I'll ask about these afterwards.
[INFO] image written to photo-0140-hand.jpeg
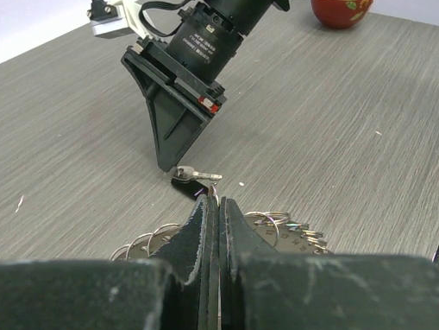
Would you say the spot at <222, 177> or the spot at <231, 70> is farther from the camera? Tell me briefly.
The spot at <231, 70> is further.

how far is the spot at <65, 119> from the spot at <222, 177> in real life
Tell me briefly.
~24.5 cm

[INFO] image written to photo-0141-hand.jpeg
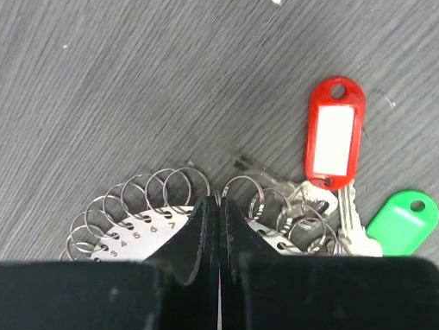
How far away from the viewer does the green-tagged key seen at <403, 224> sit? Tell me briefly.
Maybe 14.9 cm.

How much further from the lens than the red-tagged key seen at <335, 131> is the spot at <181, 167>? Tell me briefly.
2.6 cm, approximately.

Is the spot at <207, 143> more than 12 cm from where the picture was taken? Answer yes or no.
Yes

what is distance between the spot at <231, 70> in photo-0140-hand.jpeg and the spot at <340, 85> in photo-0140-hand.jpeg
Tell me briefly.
Looks like 16.6 cm.

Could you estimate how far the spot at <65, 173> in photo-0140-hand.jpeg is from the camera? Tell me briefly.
About 39.3 cm from the camera.

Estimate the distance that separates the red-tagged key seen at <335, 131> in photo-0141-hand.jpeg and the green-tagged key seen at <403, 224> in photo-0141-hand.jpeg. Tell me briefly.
Roughly 5.5 cm.

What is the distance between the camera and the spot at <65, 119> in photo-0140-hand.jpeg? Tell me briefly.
I'd say 46.5 cm.

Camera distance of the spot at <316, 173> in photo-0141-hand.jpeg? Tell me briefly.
Roughly 14.6 cm.

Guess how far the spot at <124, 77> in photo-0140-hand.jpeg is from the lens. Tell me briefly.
Approximately 53.7 cm.

